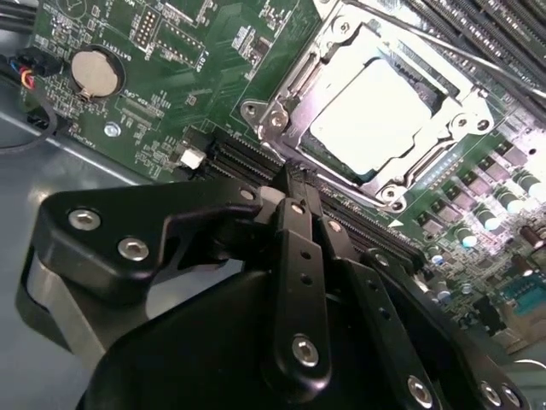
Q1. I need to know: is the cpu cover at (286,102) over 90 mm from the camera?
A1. yes

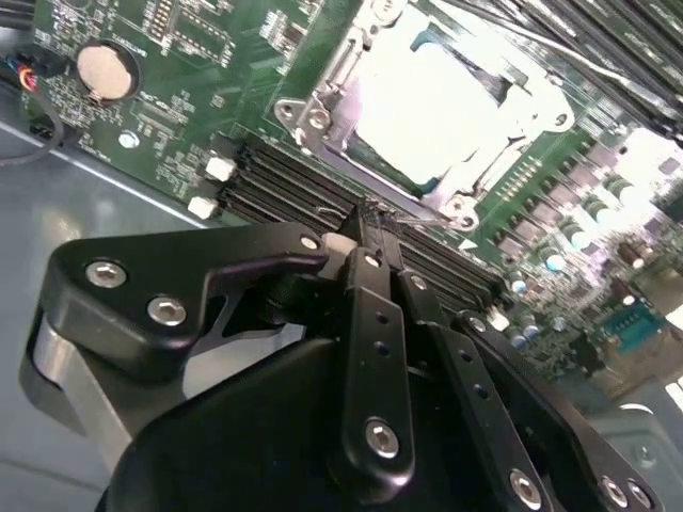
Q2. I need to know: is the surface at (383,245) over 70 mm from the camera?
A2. yes

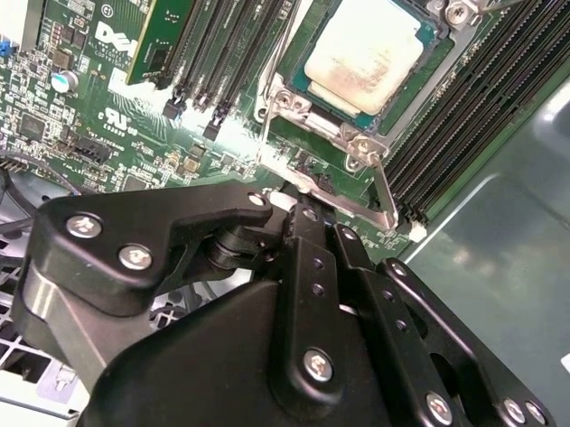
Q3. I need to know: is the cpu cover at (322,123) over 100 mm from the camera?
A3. yes

